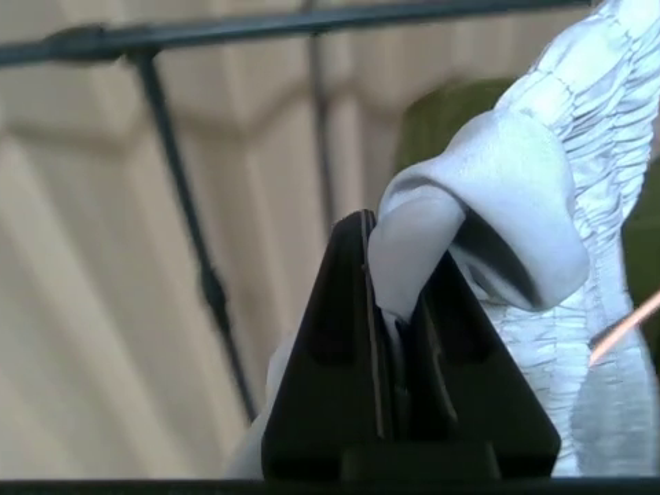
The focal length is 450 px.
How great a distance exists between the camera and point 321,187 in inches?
27.39

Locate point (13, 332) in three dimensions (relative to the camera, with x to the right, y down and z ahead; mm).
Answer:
(-595, 159, 862)

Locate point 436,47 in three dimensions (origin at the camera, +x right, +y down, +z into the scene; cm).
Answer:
(14.3, -27.2, 60.7)

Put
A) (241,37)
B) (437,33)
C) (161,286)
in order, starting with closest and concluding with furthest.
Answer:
(241,37), (437,33), (161,286)

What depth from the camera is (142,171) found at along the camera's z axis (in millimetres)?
717

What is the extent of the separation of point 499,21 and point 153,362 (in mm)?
841

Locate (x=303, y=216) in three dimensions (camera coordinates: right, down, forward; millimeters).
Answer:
(-46, -50, 737)

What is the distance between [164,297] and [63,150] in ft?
1.05

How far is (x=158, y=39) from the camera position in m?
0.42

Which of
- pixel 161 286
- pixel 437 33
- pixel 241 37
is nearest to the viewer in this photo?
pixel 241 37

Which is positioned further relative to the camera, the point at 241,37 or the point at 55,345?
the point at 55,345

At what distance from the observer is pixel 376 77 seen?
2.089 feet

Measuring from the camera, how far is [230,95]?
674 mm

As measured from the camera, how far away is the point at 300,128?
0.65m

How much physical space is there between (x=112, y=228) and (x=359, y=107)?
440 millimetres

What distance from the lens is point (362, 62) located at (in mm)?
608

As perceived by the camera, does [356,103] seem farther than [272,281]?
No

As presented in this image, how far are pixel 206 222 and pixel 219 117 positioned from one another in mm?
170

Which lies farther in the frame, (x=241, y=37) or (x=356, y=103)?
(x=356, y=103)

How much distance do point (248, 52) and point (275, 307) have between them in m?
0.49

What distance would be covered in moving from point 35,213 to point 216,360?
0.43 meters

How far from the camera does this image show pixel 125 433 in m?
1.13

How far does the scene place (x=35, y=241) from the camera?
0.77 m
